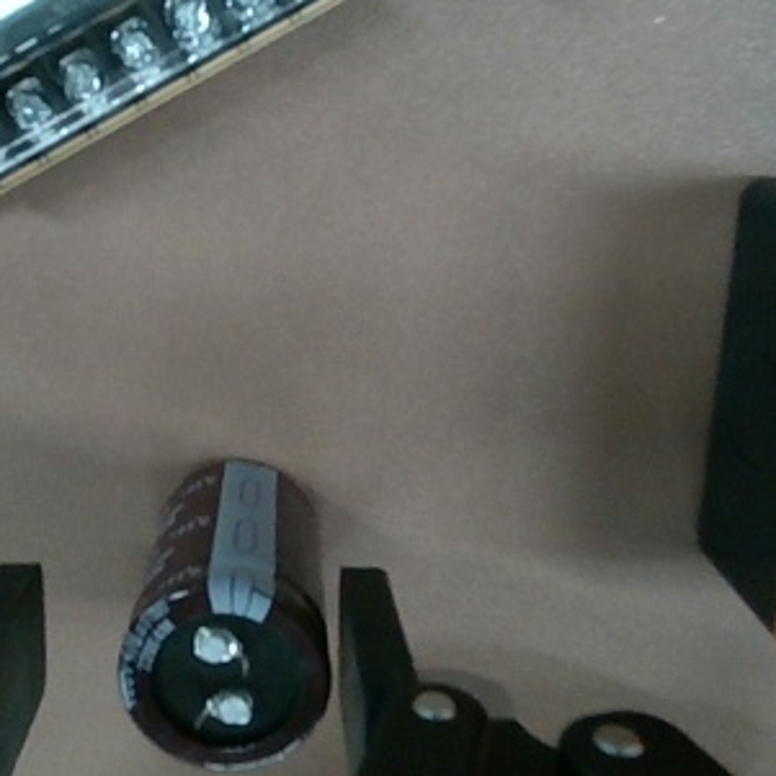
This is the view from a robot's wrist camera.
Ignore everything else; how wide is the capacitor near 223,674, in inches? Answer: 1.0 inches
I'd like the distance from the camera to the capacitor near 223,674. I need it in inches. Answer: 5.3 inches
